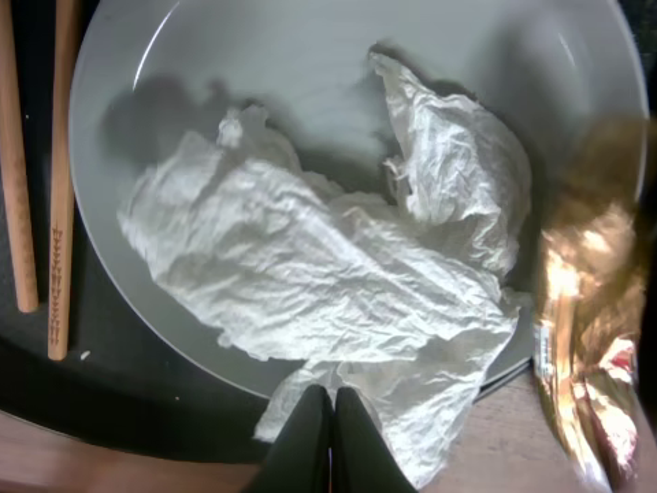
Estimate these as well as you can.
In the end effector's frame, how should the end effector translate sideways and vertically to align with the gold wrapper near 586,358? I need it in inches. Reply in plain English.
Aligning the claw with the gold wrapper near 586,358 in the tool frame takes 3.8 in to the right and 1.4 in down.
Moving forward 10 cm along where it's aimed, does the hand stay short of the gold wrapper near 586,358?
nope
